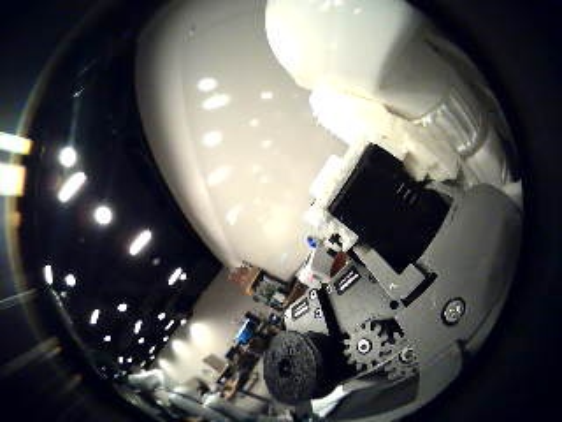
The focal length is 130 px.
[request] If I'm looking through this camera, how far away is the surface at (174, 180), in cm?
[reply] 202.9 cm.
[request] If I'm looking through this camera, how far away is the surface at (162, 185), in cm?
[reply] 262.5 cm.
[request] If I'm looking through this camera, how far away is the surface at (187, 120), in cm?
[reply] 85.3 cm.
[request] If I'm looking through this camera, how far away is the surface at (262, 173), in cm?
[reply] 85.7 cm.
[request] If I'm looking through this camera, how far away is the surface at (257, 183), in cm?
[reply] 95.0 cm.
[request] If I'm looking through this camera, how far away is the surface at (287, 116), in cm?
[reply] 53.2 cm.
